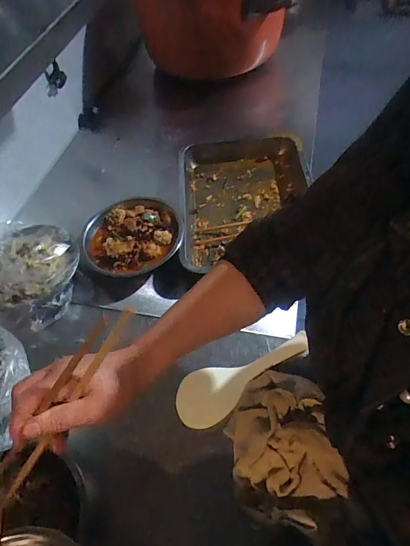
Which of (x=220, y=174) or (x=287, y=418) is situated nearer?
(x=287, y=418)

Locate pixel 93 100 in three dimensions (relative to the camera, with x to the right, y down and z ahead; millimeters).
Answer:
(-426, -658, 1390)

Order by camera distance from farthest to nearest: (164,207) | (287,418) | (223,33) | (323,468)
(223,33), (164,207), (287,418), (323,468)

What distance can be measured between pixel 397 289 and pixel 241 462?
32.7cm

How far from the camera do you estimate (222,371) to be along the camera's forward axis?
22.46 inches

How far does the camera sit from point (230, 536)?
1.492ft

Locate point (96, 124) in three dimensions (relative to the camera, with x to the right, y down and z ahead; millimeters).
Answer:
(-320, -438, 1069)

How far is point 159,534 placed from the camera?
47.2cm

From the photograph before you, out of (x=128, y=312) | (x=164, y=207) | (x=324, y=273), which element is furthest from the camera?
(x=164, y=207)

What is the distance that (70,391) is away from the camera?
0.326 meters

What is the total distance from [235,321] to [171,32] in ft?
3.381

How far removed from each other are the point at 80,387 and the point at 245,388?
0.291 metres

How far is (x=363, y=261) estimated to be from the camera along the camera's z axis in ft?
0.943

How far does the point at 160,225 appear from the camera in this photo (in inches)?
29.28

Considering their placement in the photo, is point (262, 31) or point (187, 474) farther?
point (262, 31)

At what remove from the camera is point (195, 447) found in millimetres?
524

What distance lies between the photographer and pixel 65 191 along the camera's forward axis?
3.627 ft

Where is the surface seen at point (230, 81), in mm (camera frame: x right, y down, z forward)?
(82, -613, 1159)

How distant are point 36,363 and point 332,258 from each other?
1.785 ft

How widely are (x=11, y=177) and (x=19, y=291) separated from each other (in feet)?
1.042

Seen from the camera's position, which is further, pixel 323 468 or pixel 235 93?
pixel 235 93

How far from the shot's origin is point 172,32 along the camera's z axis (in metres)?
1.090

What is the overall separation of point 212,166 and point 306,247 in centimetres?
60.0
